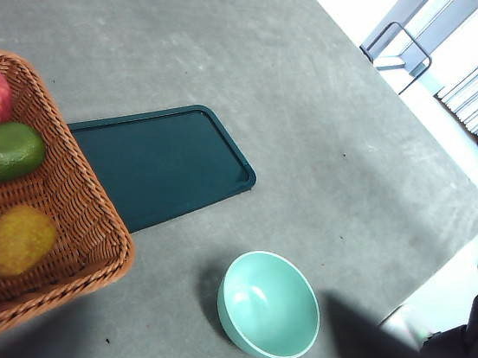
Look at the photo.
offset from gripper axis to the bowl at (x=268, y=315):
right by 0.073 m; down by 0.215 m
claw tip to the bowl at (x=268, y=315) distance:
0.371 m
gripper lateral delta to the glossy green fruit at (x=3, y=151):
left by 0.197 m
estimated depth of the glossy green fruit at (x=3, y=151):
0.380 m
